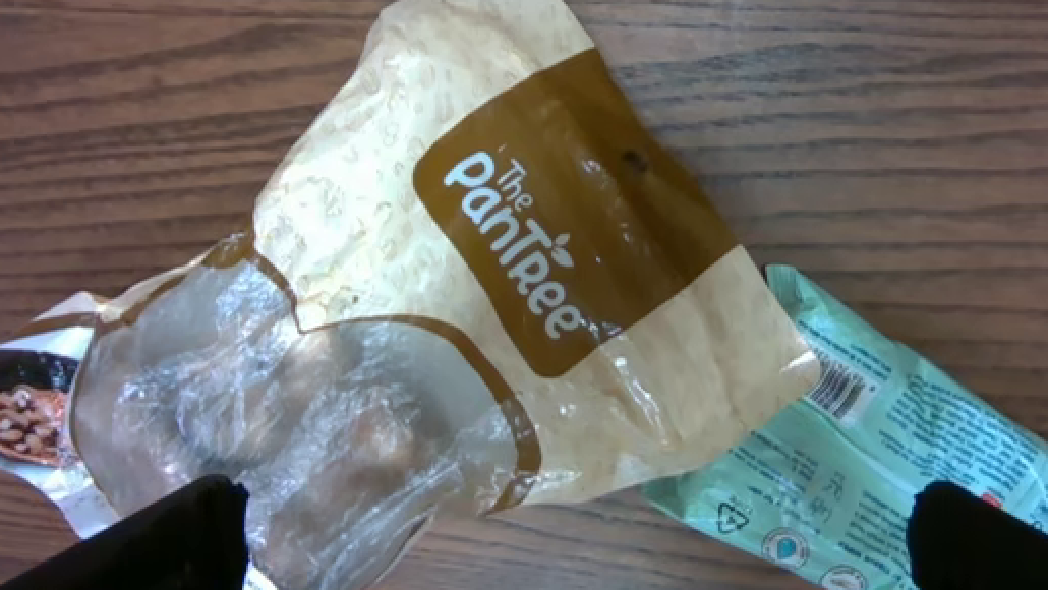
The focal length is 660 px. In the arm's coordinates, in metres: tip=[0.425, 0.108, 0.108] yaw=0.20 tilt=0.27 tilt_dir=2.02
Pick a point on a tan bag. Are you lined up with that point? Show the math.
Tan bag: pixel (540, 255)
Spot straight below the gripper: (615, 360)
Gap right in the picture ~ -0.019 m
Gap up in the picture ~ 0.026 m
Picture right, in the arm's axes = (cos(yaw), sin(yaw)) = (cos(0.20), sin(0.20)) = (0.980, 0.199)
Picture up, in the arm's axes = (-sin(yaw), cos(yaw)) = (-0.199, 0.980)
Move = gap right * picture right + gap up * picture up = -0.019 * (0.980, 0.199) + 0.026 * (-0.199, 0.980) = (-0.024, 0.022) m
Target = tip + move = (0.425, 0.108) + (-0.024, 0.022) = (0.401, 0.130) m
Length of the move = sqrt((-0.024)**2 + 0.022**2) = 0.033 m
Lined up (within 0.02 m)? 0.033 >= 0.02, so no
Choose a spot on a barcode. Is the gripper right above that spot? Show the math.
Barcode: pixel (831, 387)
Spot straight below the gripper: (615, 360)
Gap right in the picture ~ 0.059 m
Gap up in the picture ~ -0.011 m
Picture right, in the arm's axes = (cos(yaw), sin(yaw)) = (cos(0.20), sin(0.20)) = (0.980, 0.199)
Picture up, in the arm's axes = (-sin(yaw), cos(yaw)) = (-0.199, 0.980)
Move = gap right * picture right + gap up * picture up = 0.059 * (0.980, 0.199) + (-0.011) * (-0.199, 0.980) = (0.060, 0.001) m
Target = tip + move = (0.425, 0.108) + (0.060, 0.001) = (0.485, 0.109) m
Length of the move = sqrt(0.060**2 + 0.001**2) = 0.060 m
Lined up (within 0.02 m)? 0.060 >= 0.02, so no
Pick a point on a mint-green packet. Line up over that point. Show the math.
Mint-green packet: pixel (926, 458)
Spot straight below the gripper: (615, 360)
Gap right in the picture ~ 0.085 m
Gap up in the picture ~ -0.030 m
Picture right, in the arm's axes = (cos(yaw), sin(yaw)) = (cos(0.20), sin(0.20)) = (0.980, 0.199)
Picture up, in the arm's axes = (-sin(yaw), cos(yaw)) = (-0.199, 0.980)
Move = gap right * picture right + gap up * picture up = 0.085 * (0.980, 0.199) + (-0.030) * (-0.199, 0.980) = (0.089, -0.012) m
Target = tip + move = (0.425, 0.108) + (0.089, -0.012) = (0.514, 0.096) m
Length of the move = sqrt(0.089**2 + (-0.012)**2) = 0.090 m
Lined up to begin with (within 0.02 m)? 0.090 >= 0.02, so no
